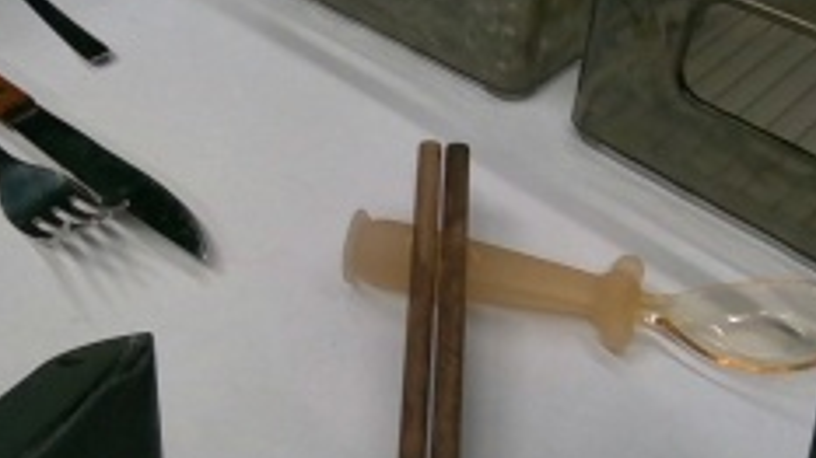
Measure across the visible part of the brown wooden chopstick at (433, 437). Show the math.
Real size ≈ 1.2 cm
Edge pixels: (400, 436), (456, 438)
Size in the image = √((456 - 400)² + (438 - 436)²) = 56 px
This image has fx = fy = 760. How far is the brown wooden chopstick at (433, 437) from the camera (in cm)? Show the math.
Depth = focal length · real size / size in the image = 760 · 1.2 / 56 = 16.3 cm
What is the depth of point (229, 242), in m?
0.227
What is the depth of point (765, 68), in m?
0.271
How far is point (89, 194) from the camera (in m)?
0.237
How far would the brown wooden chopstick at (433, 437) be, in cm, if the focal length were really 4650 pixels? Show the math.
Depth = focal length · real size / size in the image = 4650 · 1.2 / 56 = 99.6 cm
